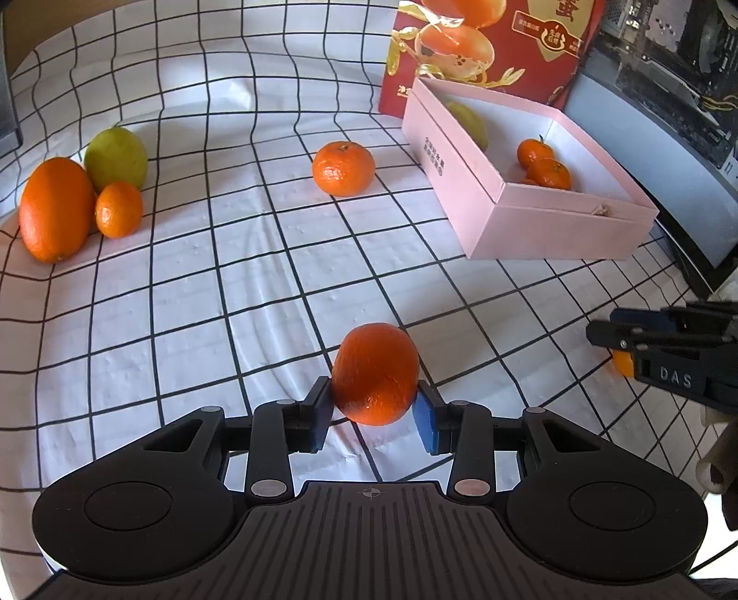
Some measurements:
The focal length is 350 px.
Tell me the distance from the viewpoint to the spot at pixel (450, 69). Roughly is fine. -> It's 12in away.
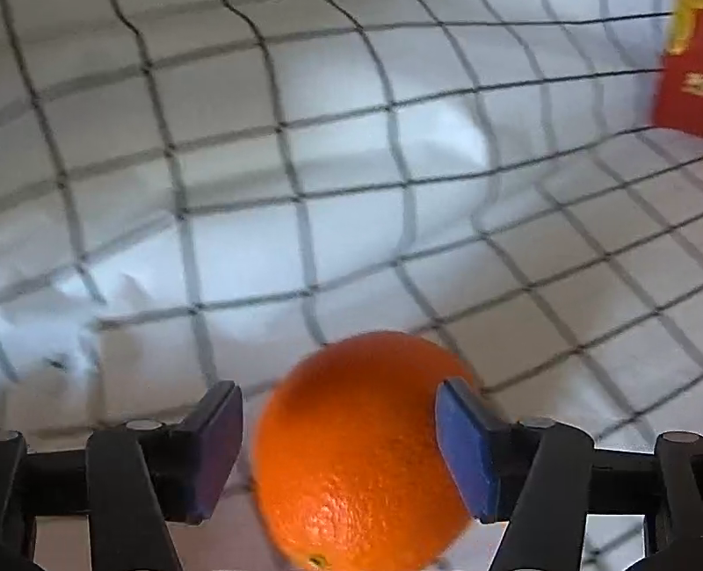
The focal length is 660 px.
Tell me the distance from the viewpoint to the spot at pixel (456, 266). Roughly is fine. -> It's 12in away.
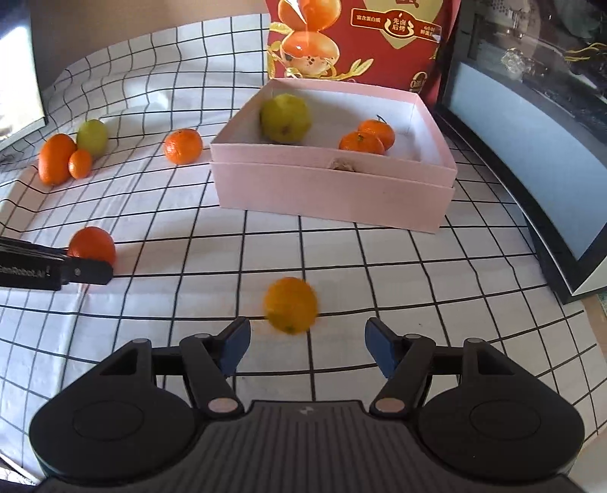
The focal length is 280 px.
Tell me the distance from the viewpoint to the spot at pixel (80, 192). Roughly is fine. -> It's 11in away.
